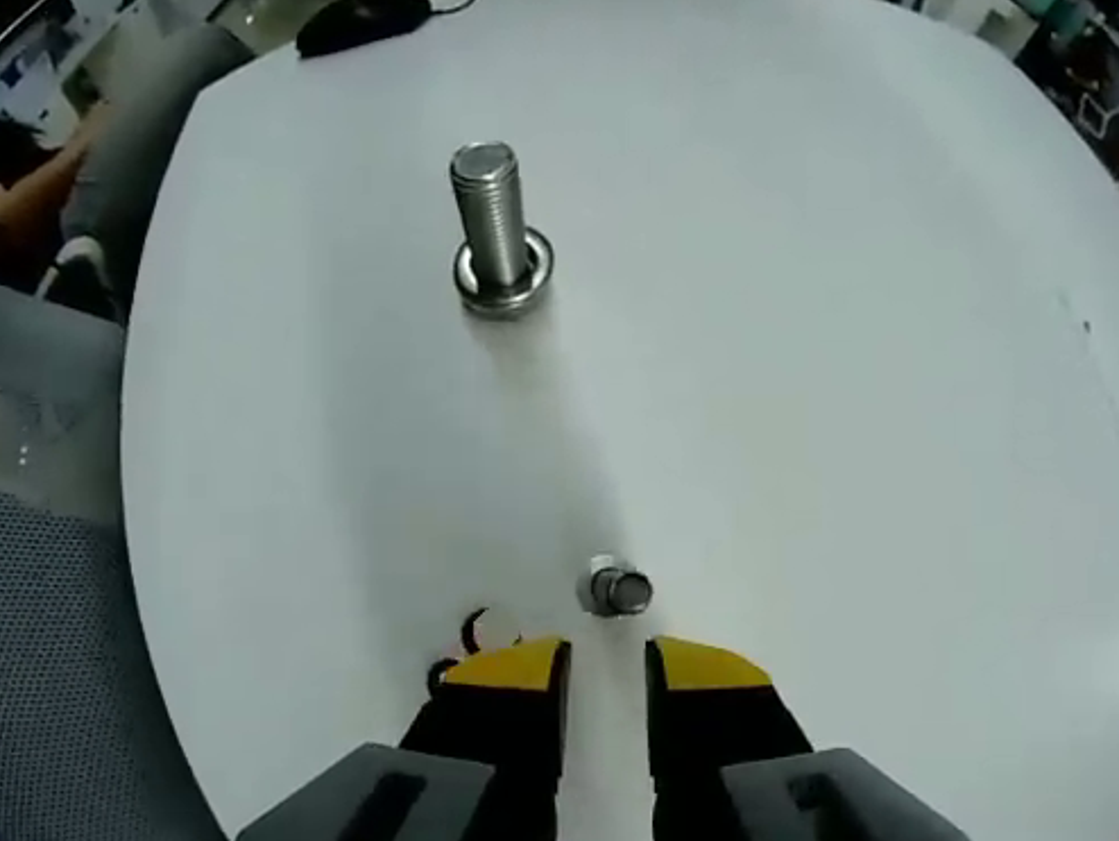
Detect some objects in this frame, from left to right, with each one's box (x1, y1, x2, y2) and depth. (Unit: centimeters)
1. large silver bolt: [451, 143, 553, 320], 14.9 cm
2. small metal bolt: [451, 143, 530, 288], 11.3 cm

